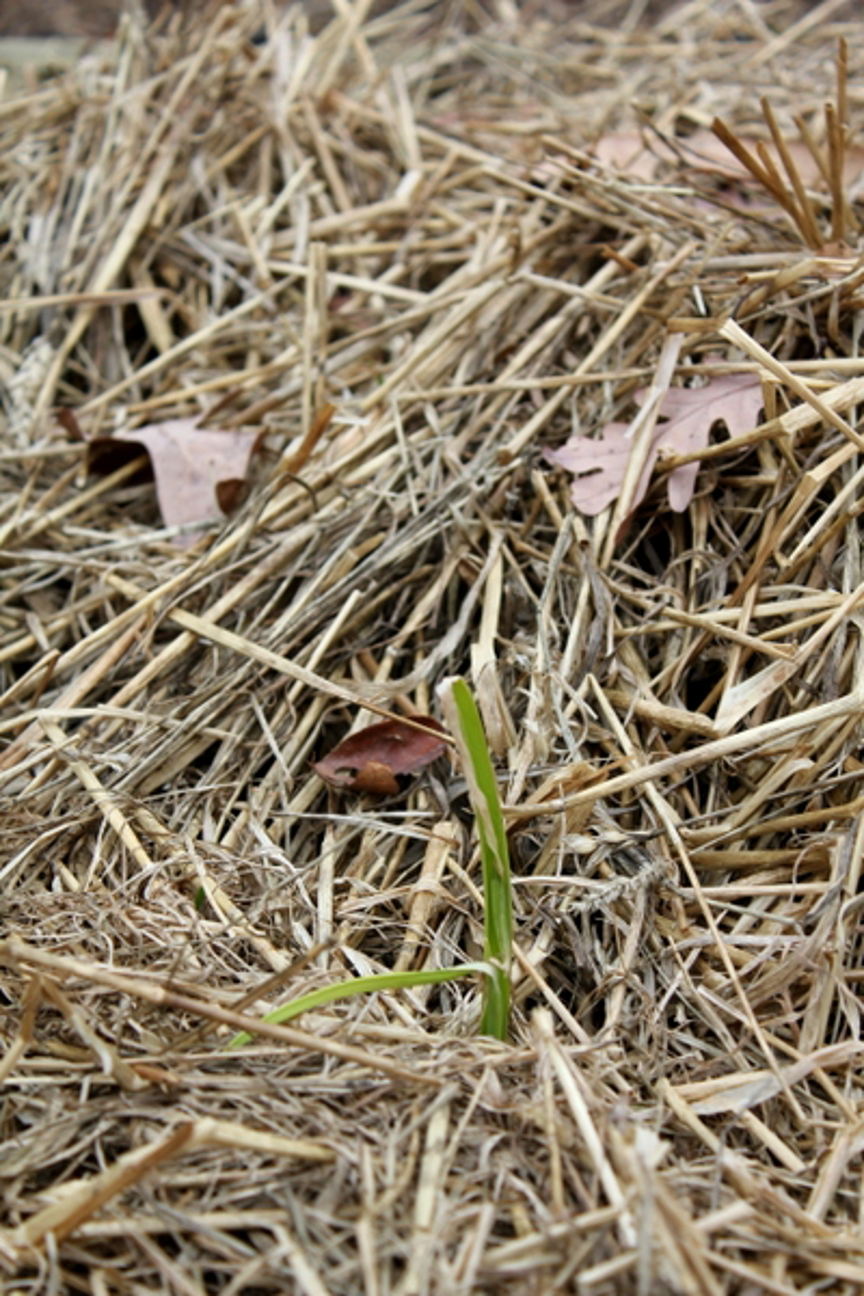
I want the depth gap: how far behind the green shoot at x=491, y=891 is the dried leaf fragment at x=668, y=437, in metres? Tell me briefly. 0.124 m behind.
I want the depth gap: how far behind the point at x=791, y=778 is the point at x=141, y=547, in metres? Tell me briefly. 0.115 m behind.
Tell me how far into the scene the point at x=279, y=528 sits, measured from the camera. Measure in metres. Tell me briefly. Depth: 0.702 m.
